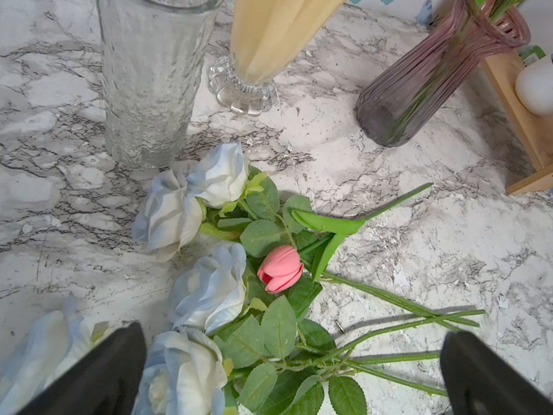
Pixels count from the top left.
Q: Should the camera pan left to bring the purple vase to the centre of the shot?
A. yes
B. no
A: B
Q: Compared with the broad green leaf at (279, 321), does the purple vase have more room between it and the photo's top edge?
A. yes
B. no
A: B
Q: Which fits the blank to make this true, farther from or closer to: 'the purple vase is ___ the camera than the broad green leaf'?
A. closer to
B. farther from
A: B
Q: If the purple vase is ranked as more distant from the camera than the broad green leaf, is that ranking wrong or correct?
A. wrong
B. correct
A: B
Q: If the robot clears objects from left to right in the image, which does it pick first, the broad green leaf or the purple vase?
A. the broad green leaf
B. the purple vase
A: A
